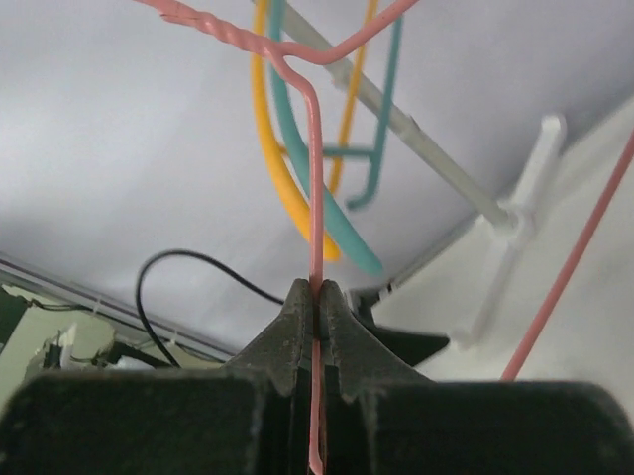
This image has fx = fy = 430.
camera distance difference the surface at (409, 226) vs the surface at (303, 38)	36.5 cm.
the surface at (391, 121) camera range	46.3 cm.
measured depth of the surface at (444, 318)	63.2 cm.
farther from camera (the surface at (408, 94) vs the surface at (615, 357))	The surface at (408, 94).
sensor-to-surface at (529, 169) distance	61.4 cm.
